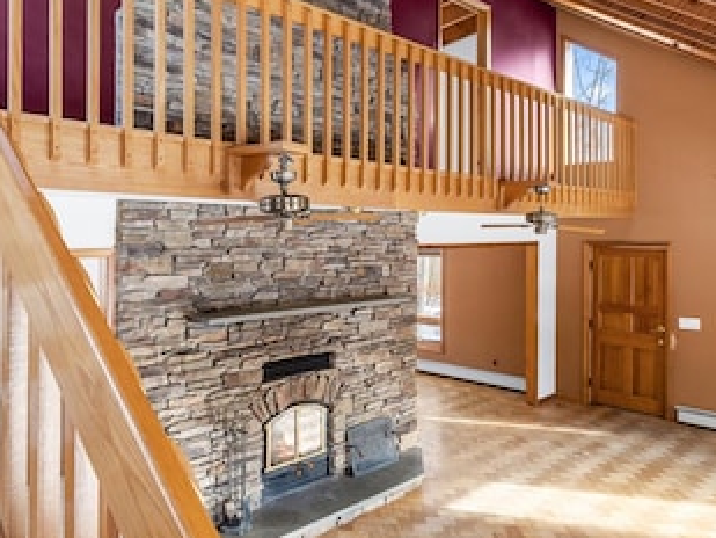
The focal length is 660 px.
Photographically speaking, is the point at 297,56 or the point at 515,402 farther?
the point at 515,402

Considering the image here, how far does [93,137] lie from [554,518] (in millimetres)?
4406

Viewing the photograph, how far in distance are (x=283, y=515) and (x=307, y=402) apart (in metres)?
0.83

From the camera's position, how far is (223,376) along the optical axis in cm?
465

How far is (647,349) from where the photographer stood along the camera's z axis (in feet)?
26.2

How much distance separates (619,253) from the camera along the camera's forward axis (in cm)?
812

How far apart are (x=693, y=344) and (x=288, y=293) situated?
498 cm

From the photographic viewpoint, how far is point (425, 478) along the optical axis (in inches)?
237

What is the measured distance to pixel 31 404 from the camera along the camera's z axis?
1.15 metres

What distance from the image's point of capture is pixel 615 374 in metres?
8.29

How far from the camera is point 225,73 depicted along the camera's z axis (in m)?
4.43

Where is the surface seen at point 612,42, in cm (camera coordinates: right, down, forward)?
(302, -271, 786)

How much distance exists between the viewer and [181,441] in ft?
14.4

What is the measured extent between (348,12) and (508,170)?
6.11ft

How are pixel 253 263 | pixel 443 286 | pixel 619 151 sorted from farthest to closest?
pixel 443 286 → pixel 619 151 → pixel 253 263

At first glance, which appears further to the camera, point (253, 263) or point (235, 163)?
point (253, 263)

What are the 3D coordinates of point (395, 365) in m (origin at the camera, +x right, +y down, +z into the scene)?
(0.32, 0.83, 6.01)

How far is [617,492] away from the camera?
5831 mm

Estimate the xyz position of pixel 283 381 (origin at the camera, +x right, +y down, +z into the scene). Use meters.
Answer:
(-0.57, 0.83, 5.06)

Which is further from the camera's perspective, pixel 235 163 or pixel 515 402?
pixel 515 402

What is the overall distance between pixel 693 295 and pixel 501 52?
343cm

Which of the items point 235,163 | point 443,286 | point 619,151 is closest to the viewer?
point 235,163

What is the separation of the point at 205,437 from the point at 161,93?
8.34 feet
